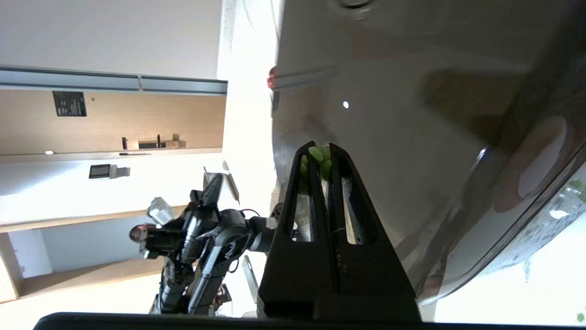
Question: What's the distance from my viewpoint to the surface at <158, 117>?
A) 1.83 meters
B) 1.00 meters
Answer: A) 1.83 meters

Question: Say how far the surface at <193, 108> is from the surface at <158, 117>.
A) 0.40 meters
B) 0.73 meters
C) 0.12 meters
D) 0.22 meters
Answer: D) 0.22 meters

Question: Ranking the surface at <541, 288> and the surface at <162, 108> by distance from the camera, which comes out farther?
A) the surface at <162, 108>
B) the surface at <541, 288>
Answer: A) the surface at <162, 108>

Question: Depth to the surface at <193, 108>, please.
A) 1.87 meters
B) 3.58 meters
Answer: A) 1.87 meters

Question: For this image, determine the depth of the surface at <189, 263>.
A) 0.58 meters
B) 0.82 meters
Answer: A) 0.58 meters

